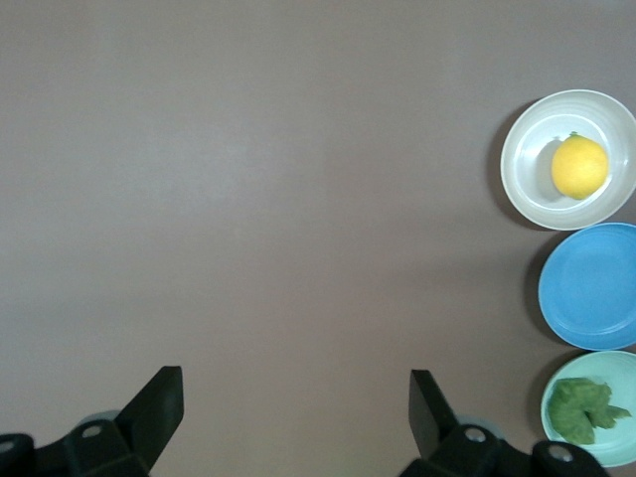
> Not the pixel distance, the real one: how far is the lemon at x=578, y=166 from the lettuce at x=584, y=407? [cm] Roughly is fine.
38
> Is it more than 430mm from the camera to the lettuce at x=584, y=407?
Yes.
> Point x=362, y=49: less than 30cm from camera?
No.
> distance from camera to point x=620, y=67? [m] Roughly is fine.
0.55
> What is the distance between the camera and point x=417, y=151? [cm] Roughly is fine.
58
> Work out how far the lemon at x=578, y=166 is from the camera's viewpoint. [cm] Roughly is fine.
51
